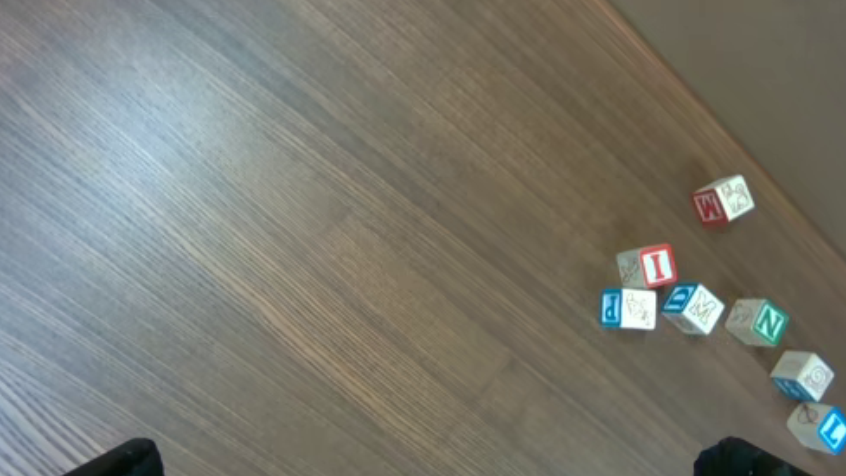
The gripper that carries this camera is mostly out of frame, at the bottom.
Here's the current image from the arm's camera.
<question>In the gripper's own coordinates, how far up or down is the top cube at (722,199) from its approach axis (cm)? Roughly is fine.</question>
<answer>down: 8 cm</answer>
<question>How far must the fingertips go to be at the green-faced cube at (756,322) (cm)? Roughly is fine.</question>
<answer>45 cm</answer>
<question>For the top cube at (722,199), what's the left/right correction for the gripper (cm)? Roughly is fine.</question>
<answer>right: 23 cm</answer>
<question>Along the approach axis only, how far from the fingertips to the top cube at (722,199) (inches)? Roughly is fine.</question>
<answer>14 in</answer>
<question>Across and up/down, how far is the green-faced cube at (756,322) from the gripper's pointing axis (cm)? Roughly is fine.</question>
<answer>right: 26 cm / down: 17 cm</answer>
